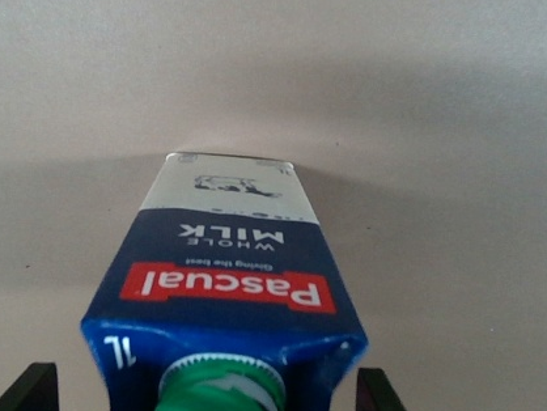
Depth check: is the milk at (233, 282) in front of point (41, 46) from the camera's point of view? yes
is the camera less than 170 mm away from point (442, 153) no
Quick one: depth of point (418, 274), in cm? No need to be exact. 34 cm
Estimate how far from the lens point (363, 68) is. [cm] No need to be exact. 29 cm
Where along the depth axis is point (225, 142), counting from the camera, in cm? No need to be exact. 30 cm
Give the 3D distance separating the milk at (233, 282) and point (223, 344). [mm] 28 mm
